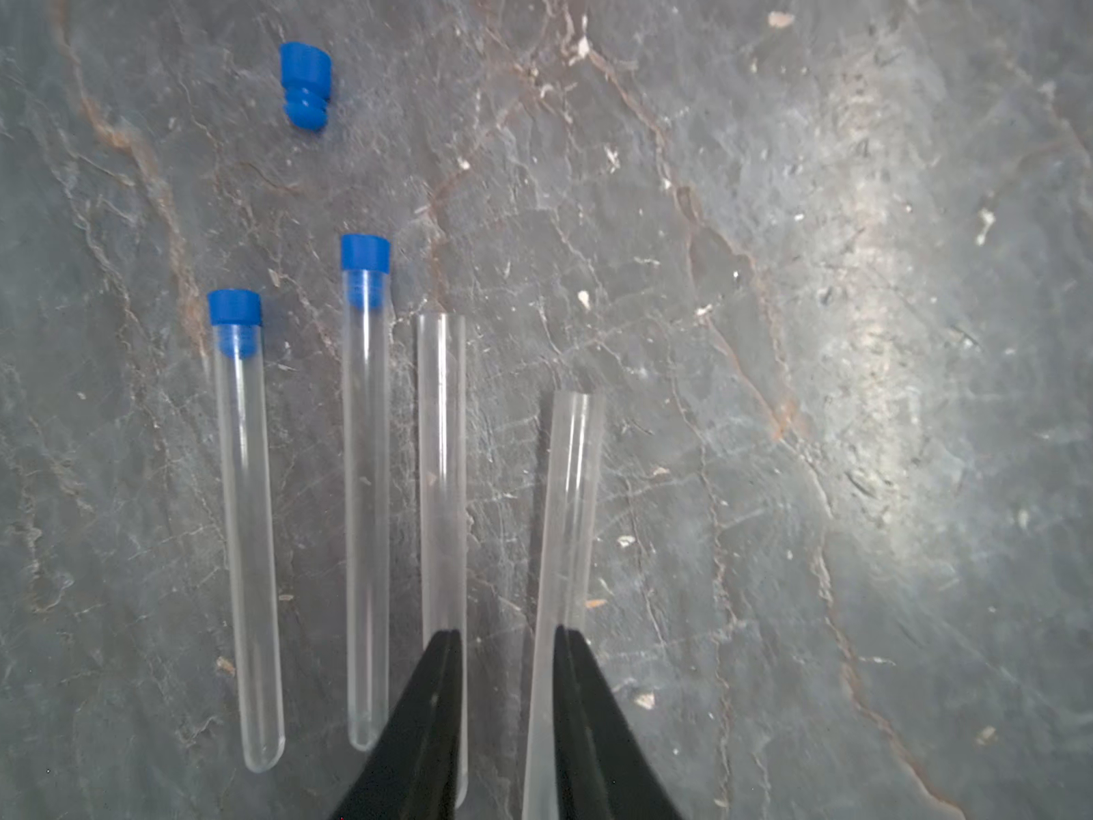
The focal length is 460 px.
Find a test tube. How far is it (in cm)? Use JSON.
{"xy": [234, 305], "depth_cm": 15.6}
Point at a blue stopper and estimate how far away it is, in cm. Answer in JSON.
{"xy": [307, 66], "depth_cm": 14.8}
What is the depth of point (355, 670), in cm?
16.3
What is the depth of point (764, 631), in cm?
13.2
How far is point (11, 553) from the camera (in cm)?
20.2
